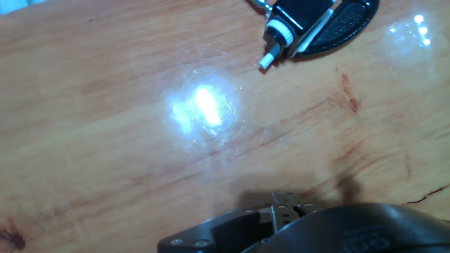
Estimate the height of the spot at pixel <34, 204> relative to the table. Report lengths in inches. approximately 0.0 in
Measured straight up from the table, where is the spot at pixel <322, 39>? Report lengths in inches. approximately 0.8 in
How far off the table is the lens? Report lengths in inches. approximately 15.6 in
